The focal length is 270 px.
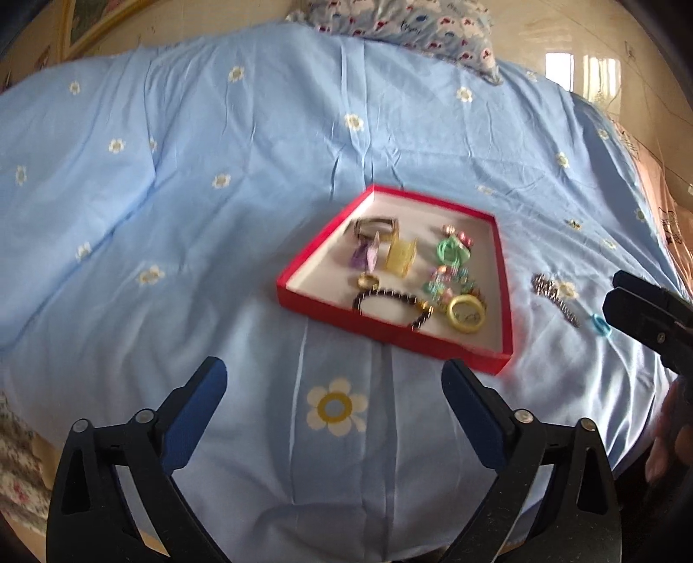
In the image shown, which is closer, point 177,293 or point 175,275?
point 177,293

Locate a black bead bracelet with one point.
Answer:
(392, 299)

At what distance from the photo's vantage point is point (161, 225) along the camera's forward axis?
0.429 m

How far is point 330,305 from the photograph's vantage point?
8.47 inches

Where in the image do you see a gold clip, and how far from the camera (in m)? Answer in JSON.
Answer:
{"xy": [401, 258], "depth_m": 0.275}

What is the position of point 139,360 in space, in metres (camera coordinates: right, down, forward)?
(-0.204, 0.079, 0.218)

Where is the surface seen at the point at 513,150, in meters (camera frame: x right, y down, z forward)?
(0.454, -0.341, 0.503)

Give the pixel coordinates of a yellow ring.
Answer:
(464, 314)

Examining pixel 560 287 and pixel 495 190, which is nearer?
pixel 560 287

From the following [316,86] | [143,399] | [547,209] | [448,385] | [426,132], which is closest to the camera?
[448,385]

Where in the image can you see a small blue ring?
(599, 324)

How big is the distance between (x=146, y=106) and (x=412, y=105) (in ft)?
2.416

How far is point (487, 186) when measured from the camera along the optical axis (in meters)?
0.493

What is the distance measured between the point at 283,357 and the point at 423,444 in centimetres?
13.0

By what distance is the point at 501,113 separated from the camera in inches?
19.40

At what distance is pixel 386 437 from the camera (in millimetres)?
158

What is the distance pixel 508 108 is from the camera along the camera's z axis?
0.485 m

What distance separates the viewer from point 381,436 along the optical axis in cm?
15.9

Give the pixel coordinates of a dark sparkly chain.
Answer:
(552, 295)

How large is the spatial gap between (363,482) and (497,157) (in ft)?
2.273

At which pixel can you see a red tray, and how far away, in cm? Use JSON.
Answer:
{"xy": [381, 331], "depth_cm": 20.7}

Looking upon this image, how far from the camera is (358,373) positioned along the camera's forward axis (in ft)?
0.652

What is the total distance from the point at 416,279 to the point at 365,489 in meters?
0.209
